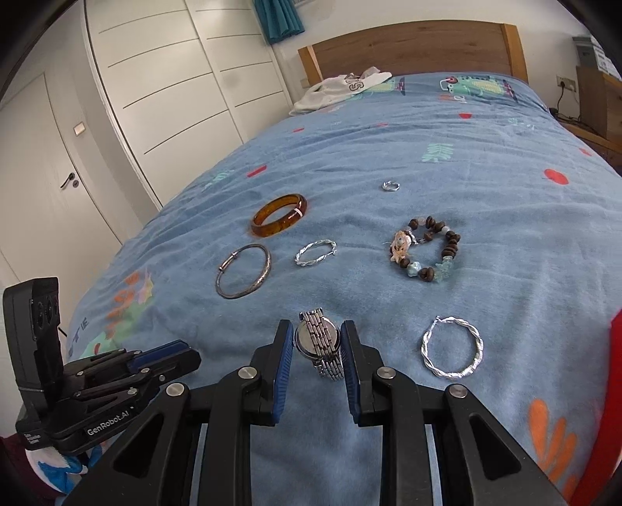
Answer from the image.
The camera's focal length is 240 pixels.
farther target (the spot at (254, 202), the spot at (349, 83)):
The spot at (349, 83)
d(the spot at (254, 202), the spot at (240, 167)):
297 millimeters
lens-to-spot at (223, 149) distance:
1271 millimeters
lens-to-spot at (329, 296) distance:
177 millimeters
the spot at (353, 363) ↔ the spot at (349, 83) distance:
1378 millimeters
